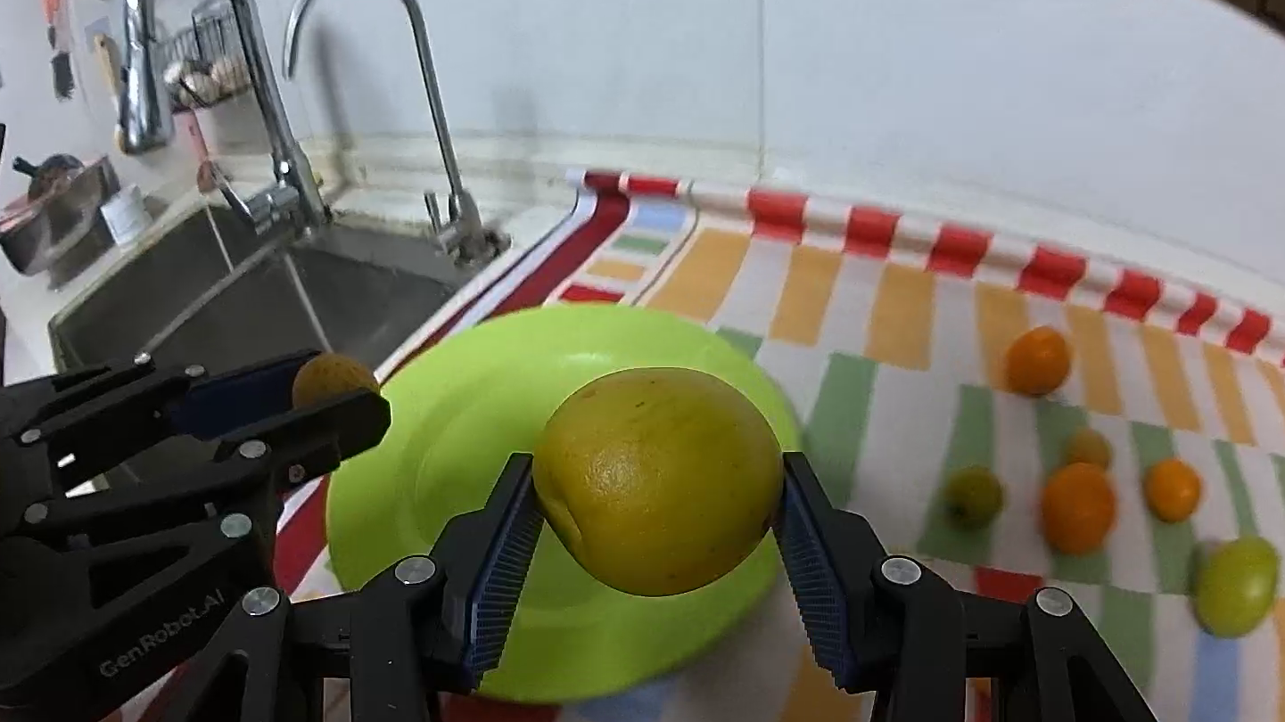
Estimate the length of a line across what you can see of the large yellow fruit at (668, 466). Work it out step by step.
Physical size ≈ 4.4 cm
Edges: (570, 554), (749, 396)
Apparent size = √((749 - 570)² + (554 - 396)²) = 239 px
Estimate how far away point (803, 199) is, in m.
0.37
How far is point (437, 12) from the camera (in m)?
0.42
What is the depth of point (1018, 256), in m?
0.32
